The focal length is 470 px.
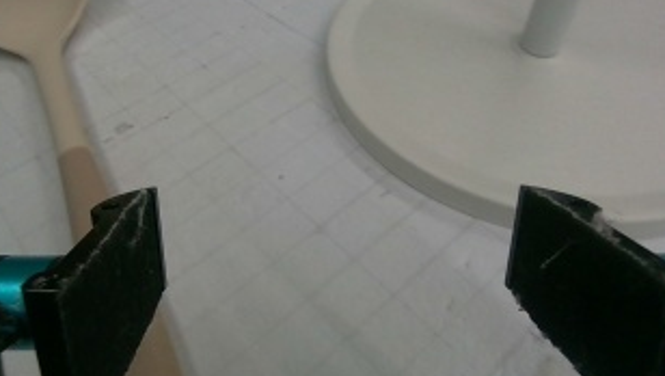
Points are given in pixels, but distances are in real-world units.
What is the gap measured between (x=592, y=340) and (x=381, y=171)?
0.129 metres

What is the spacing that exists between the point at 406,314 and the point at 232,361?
0.202ft

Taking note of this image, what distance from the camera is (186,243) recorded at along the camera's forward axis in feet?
0.587

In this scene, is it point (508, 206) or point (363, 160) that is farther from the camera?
point (363, 160)

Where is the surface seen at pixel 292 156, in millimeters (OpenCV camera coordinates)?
(-18, -14, 208)

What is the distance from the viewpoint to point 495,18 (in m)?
0.252

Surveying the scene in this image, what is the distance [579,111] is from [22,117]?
0.260 m

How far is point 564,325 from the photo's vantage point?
0.284 ft

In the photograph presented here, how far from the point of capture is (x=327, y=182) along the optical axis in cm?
19.9

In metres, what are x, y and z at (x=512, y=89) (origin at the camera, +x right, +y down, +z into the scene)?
(0.079, -0.044, 0.218)

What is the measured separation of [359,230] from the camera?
0.184 meters

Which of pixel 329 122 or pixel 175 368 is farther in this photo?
pixel 329 122

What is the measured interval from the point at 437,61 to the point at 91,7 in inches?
8.44

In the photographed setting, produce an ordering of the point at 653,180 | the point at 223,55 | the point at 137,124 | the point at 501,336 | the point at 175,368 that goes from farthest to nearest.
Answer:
the point at 223,55 → the point at 137,124 → the point at 653,180 → the point at 501,336 → the point at 175,368

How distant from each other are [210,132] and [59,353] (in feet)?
0.538

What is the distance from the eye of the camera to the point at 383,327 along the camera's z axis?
0.527 ft

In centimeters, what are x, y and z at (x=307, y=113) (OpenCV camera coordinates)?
(-1.2, -3.5, 22.4)

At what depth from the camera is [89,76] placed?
241 mm

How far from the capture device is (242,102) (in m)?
0.229

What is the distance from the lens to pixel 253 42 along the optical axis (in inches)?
10.21

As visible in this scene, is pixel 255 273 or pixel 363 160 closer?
pixel 255 273

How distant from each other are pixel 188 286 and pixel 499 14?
0.681 ft

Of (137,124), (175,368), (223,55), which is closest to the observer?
(175,368)
